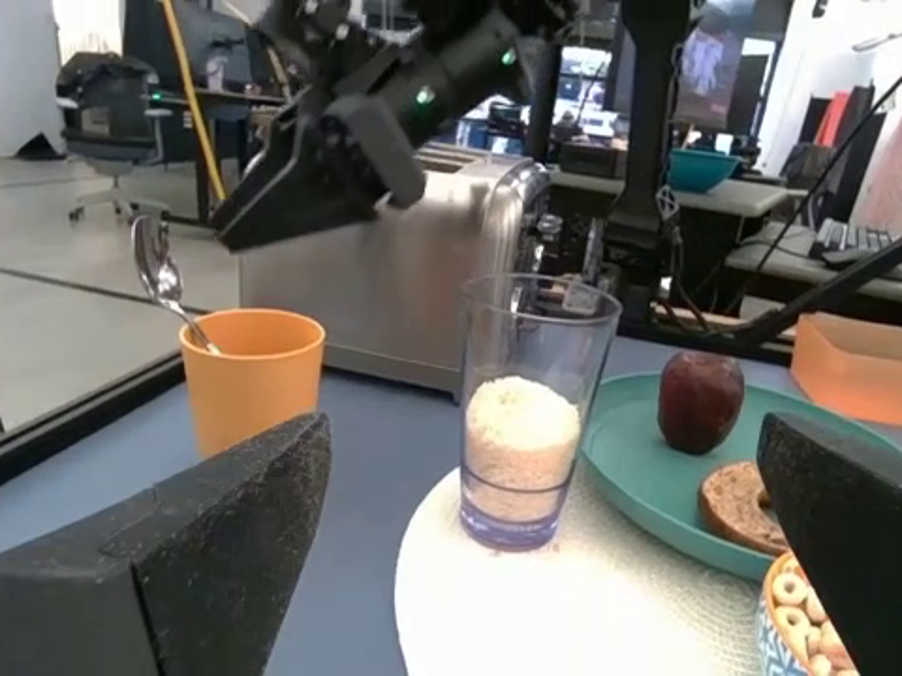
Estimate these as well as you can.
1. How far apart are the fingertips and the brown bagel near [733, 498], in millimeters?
334
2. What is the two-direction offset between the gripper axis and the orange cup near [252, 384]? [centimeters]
left 14.4, then down 8.1
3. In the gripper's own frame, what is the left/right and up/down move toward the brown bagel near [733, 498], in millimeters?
right 148, then down 175
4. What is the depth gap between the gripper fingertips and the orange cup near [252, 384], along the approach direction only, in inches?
8.4
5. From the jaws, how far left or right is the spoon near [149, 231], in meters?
left 0.197
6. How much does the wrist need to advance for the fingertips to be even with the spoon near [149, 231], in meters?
0.234
